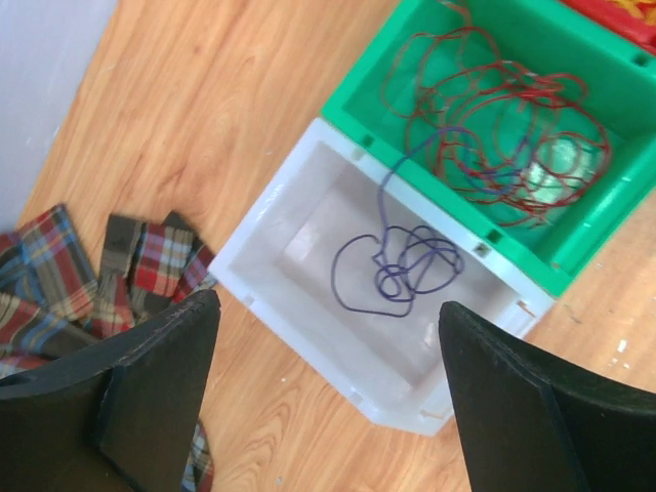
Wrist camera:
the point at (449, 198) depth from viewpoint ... 24.3 centimetres
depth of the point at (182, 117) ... 38.1 centimetres
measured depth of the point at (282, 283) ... 33.0 centimetres
